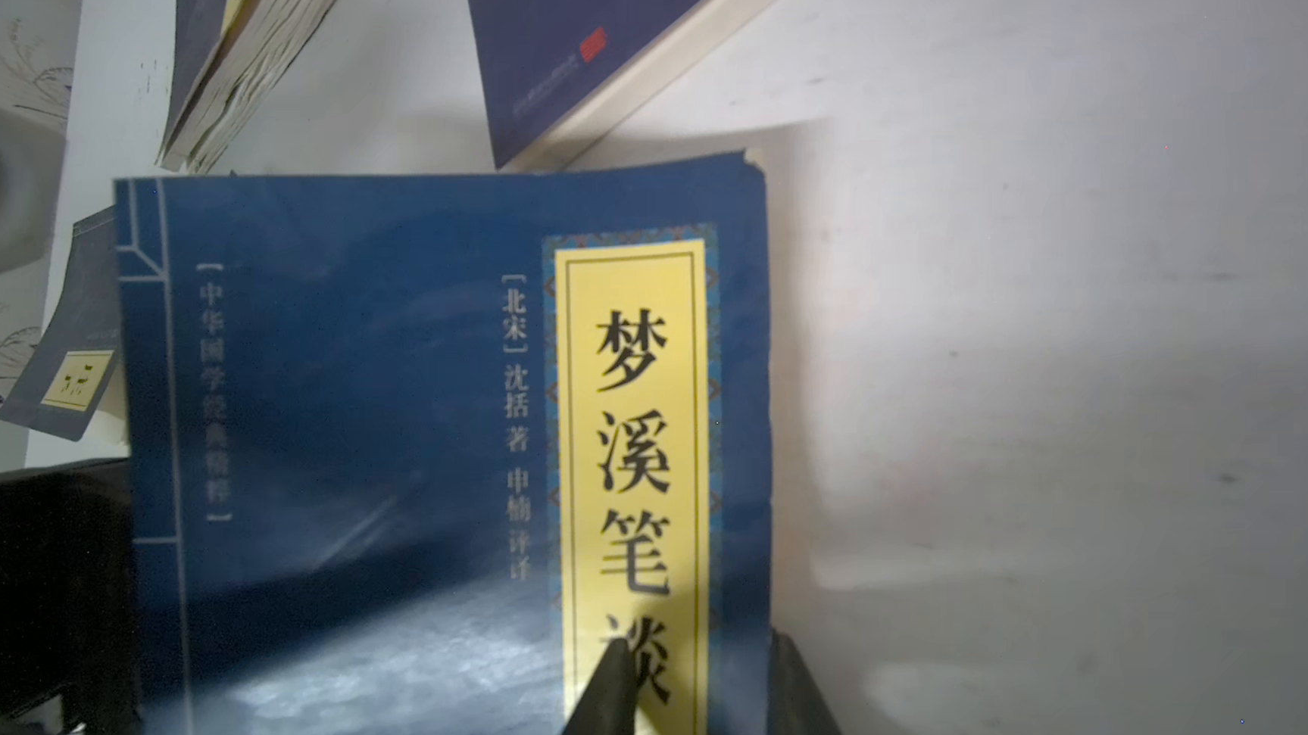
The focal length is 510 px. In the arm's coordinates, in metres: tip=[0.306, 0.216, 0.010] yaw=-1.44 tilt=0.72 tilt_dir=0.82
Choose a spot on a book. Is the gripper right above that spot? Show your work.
Book: at (392, 398)
Going straight down, the gripper lands at: (690, 666)
Offset right in the image: about -0.061 m
Offset up in the image: about 0.046 m
Image right, in the arm's axes = (cos(yaw), sin(yaw)) = (cos(-1.44), sin(-1.44)) = (0.130, -0.991)
Image up, in the arm's axes = (-sin(yaw), cos(yaw)) = (0.991, 0.130)
Move = offset right * image right + offset up * image up = -0.061 * (0.130, -0.991) + 0.046 * (0.991, 0.130) = (0.038, 0.066) m
Target = tip + move = (0.306, 0.216) + (0.038, 0.066) = (0.344, 0.282) m
Distance to move = sqrt(0.038^2 + 0.066^2) = 0.076 m
Lined up (within 0.02 m)? 0.076 >= 0.02, so no
